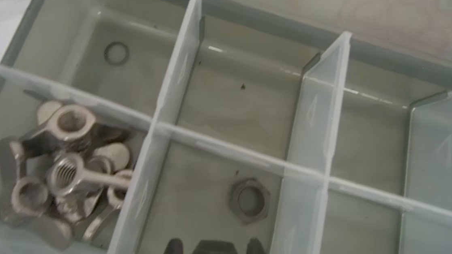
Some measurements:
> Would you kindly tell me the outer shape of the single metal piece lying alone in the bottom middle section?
Its outer edge is hexagonal.
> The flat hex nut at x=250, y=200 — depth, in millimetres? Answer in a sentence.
The camera is 160 mm from the flat hex nut at x=250, y=200.
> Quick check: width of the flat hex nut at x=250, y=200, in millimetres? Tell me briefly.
Roughly 24 mm.
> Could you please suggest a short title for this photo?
Sorted hardware in a divided organiser
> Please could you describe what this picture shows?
A translucent plastic organiser with several compartments is seen from above, holding a pile of metal wing nuts in one section, a single hex nut in another and a small ring in a third, with part of a dark gripper at the bottom edge.
